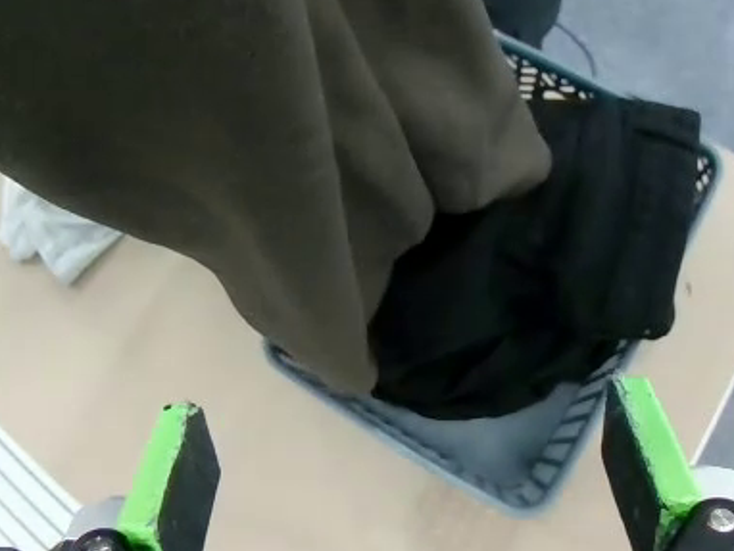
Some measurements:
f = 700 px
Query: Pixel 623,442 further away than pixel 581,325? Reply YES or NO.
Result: NO
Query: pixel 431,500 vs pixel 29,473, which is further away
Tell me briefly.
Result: Probably pixel 29,473.
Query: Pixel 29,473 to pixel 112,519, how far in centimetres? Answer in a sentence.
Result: They're about 76.0 cm apart.
